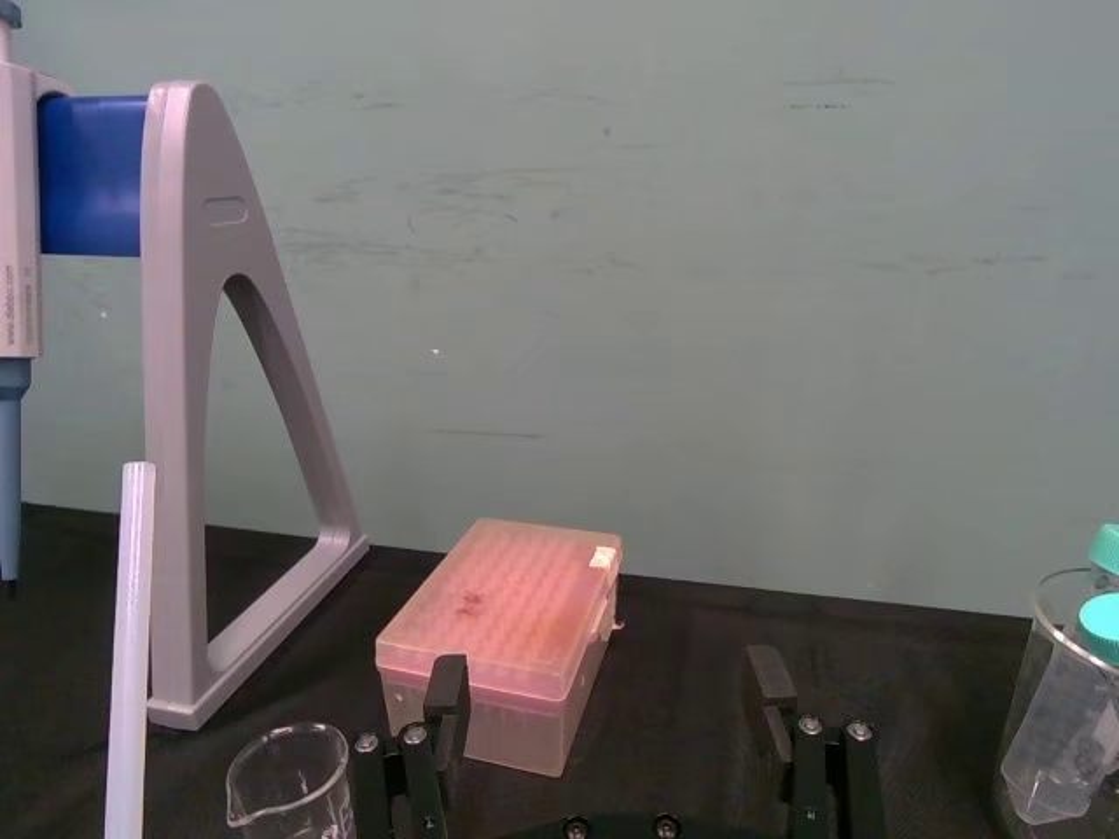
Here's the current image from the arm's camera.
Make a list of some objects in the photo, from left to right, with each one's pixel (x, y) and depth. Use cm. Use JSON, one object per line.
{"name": "pipette", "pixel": [9, 332], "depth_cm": 28.8}
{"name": "white plastic rod", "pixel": [130, 668], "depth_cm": 14.5}
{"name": "pipette stand", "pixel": [205, 231], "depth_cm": 29.4}
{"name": "glass beaker", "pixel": [291, 782], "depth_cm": 25.0}
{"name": "pink pipette tip box", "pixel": [530, 609], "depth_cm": 31.1}
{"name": "clear plastic beaker", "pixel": [1053, 649], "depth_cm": 22.9}
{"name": "glass beaker", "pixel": [1060, 596], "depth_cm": 24.5}
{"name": "clear tube with teal cap", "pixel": [1065, 743], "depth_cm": 24.1}

